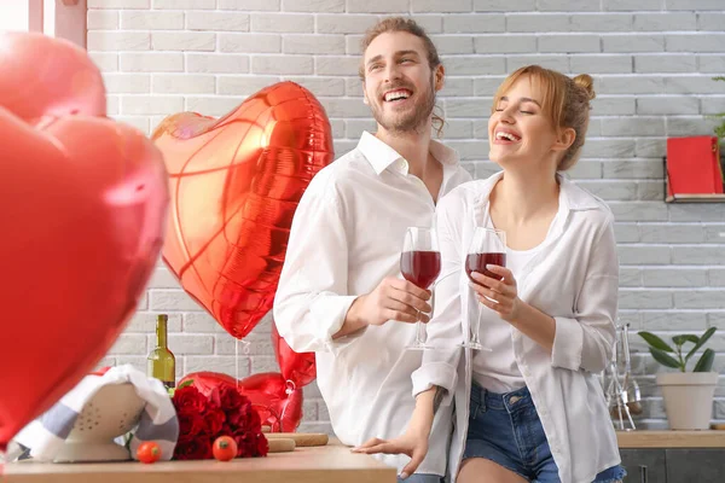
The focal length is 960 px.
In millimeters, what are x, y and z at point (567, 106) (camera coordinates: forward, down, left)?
(2189, -306, -466)

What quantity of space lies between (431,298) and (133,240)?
987 mm

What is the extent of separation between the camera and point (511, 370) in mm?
2021

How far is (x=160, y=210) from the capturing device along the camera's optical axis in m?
1.05

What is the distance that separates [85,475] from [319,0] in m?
2.74

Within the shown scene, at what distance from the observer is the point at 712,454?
330cm

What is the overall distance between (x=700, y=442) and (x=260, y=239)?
168 centimetres

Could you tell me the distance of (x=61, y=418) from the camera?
1.44m

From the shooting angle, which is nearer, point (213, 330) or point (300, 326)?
point (300, 326)

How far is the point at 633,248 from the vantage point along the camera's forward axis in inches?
146

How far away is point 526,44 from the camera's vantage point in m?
3.76

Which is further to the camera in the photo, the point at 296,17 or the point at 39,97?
the point at 296,17

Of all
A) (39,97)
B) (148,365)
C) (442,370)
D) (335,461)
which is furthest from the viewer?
(148,365)

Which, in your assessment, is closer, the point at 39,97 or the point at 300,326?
the point at 39,97

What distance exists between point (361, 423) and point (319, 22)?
1.96 metres

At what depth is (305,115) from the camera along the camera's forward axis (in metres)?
2.97

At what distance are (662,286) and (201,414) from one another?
256cm

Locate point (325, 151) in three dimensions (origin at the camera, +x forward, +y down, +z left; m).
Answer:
(3.00, -0.28, 0.11)

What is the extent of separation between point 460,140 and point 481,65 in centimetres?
31

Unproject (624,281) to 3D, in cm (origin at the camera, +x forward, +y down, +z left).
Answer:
(369, 16, -100)

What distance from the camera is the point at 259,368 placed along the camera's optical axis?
11.6 ft

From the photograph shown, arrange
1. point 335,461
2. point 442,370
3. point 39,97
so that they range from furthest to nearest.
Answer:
1. point 442,370
2. point 335,461
3. point 39,97

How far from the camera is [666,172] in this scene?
3.73m
